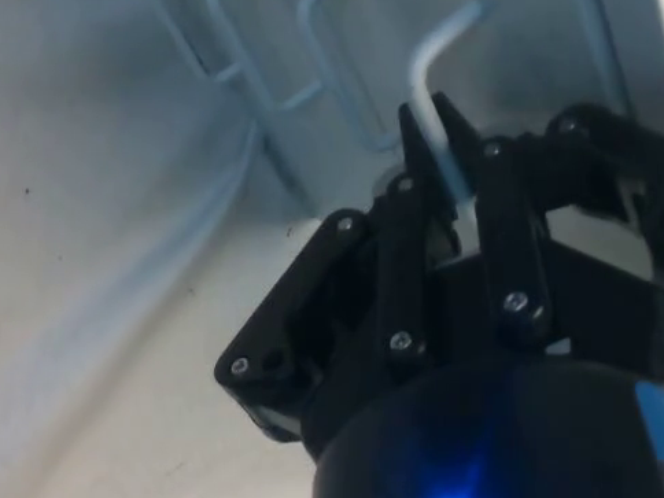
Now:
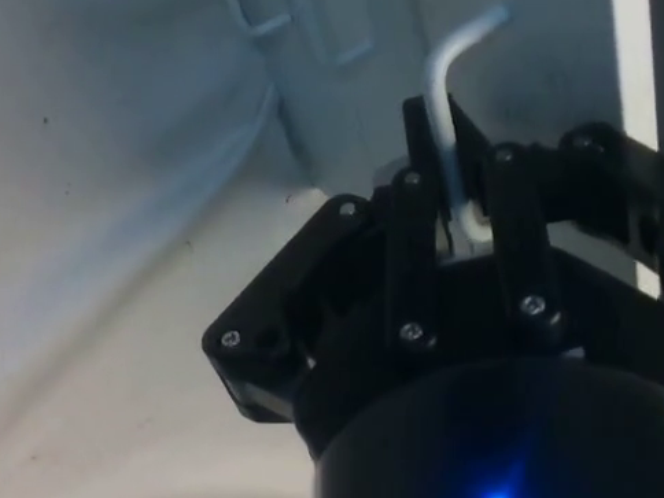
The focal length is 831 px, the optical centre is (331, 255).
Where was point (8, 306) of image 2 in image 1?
[17, 375]
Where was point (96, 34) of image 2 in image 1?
[63, 102]
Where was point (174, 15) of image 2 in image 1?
[140, 70]
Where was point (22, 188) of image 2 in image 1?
[12, 260]
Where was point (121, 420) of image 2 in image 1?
[148, 469]
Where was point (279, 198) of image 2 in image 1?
[277, 232]
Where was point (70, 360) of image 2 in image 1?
[87, 418]
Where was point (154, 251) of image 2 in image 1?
[155, 302]
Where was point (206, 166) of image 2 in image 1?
[196, 212]
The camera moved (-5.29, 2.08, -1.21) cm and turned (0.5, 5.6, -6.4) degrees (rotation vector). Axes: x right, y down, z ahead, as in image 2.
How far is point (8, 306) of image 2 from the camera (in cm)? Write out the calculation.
In image 1: (17, 375)
Lens distortion: small
Without the rotation = (17, 375) rotated by (-0.5, -5.6, 6.4) degrees = (-93, 346)
Shift in x = -93 - 8 = -101 px
Pixels from centre = -93 - 331 = -424 px
Depth = (focal length · move right - pixels from centre · move ahead) / shift = (831 · (-5.29) - (-424) · (-1.21)) / (-101) = (-4395.99 - 513.04) / (-101) = -4909.03 / (-101) = 48.6 cm
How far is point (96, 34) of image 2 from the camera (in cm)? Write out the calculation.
In image 1: (63, 102)
Lens distortion: small
Without the rotation = (63, 102) rotated by (-0.5, -5.6, 6.4) degrees = (-10, 70)
Shift in x = -10 - 96 = -106 px
Pixels from centre = -10 - 331 = -341 px
Depth = (focal length · move right - pixels from centre · move ahead) / shift = (831 · (-5.29) - (-341) · (-1.21)) / (-106) = (-4395.99 - 412.61) / (-106) = -4808.6 / (-106) = 45.4 cm
